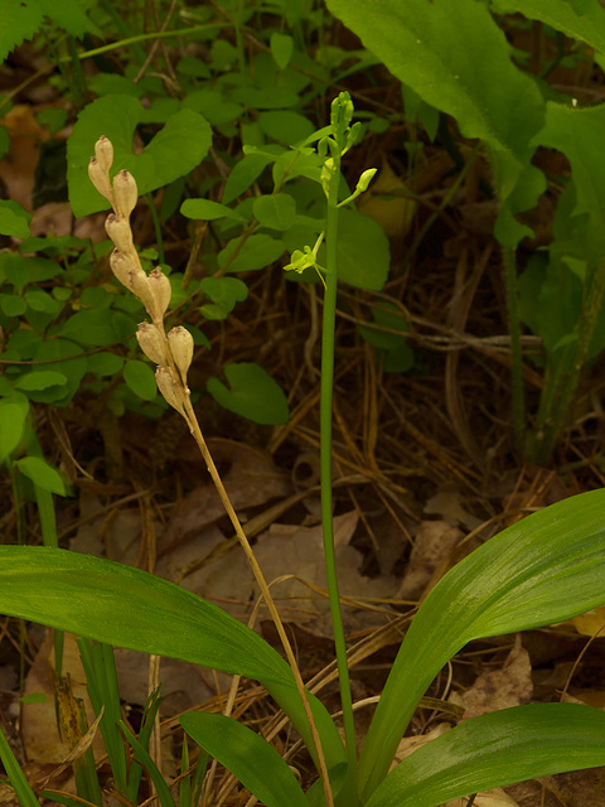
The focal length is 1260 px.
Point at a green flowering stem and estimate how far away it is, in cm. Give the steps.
Location: (325, 421)
Opposite edges: (340, 93), (351, 795)
Span in the image = √((351 - 340)² + (795 - 93)²) = 702 px
Actual span ≈ 15.0 cm
Depth = focal length · actual span / span in the image = 1260 · 15.0 / 702 = 26.9 cm
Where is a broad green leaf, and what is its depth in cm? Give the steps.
Location: (120, 133)
Opposite edges: (68, 162), (211, 133)
Span in the image = √((211 - 68)² + (162 - 133)²) = 146 px
Actual span ≈ 4.0 cm
Depth = focal length · actual span / span in the image = 1260 · 4.0 / 146 = 34.5 cm
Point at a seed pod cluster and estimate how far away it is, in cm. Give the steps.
Location: (141, 281)
Opposite edges: (98, 140), (184, 412)
Span in the image = √((184 - 98)² + (412 - 140)²) = 285 px
Actual span ≈ 5.3 cm
Depth = focal length · actual span / span in the image = 1260 · 5.3 / 285 = 23.4 cm
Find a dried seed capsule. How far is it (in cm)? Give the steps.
Location: (180, 348)
Opposite edges: (178, 325), (184, 380)
Span in the image = √((184 - 178)² + (380 - 325)²) = 55 px
Actual span ≈ 1.0 cm
Depth = focal length · actual span / span in the image = 1260 · 1.0 / 55 = 22.9 cm
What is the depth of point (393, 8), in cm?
36.9
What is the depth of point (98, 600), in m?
0.27
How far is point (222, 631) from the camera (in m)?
0.27
